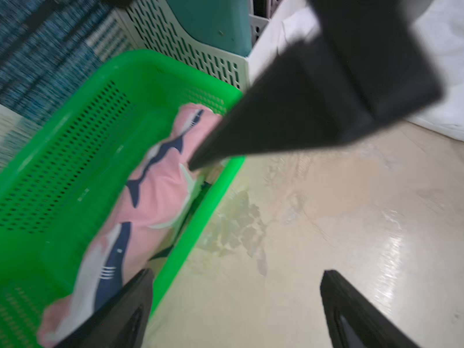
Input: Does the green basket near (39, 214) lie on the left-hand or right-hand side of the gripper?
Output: Left, that's it.
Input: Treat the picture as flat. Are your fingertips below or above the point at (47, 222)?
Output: The fingertips appear below the point at (47, 222) in the picture.
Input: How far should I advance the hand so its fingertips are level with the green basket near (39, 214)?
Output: 16.6 centimetres.
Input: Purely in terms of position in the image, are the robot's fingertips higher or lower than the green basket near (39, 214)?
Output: In the image, the robot's fingertips appear lower than the green basket near (39, 214).
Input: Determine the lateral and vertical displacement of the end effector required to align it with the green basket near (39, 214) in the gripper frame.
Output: Move 30.0 centimetres left and 9.7 centimetres down.
